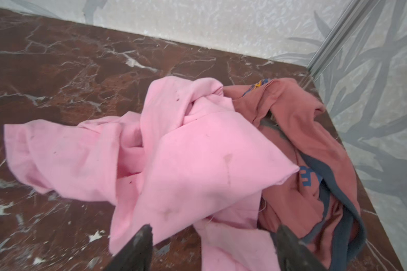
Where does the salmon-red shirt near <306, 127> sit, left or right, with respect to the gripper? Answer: right
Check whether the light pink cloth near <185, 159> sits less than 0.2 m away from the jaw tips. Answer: yes
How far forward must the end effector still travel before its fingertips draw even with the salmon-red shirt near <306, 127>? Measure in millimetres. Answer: ~146 mm
